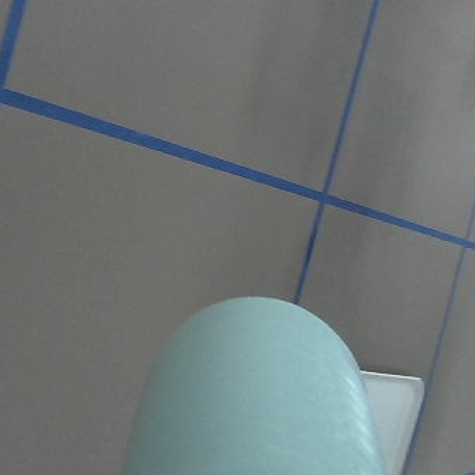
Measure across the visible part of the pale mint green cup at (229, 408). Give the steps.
Physical span ≈ 5.4 cm
Edge pixels: (140, 408), (368, 408)
Span in the image = 368 − 140 = 228 px
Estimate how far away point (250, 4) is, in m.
0.572
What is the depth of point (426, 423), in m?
1.008
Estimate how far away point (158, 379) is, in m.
0.164
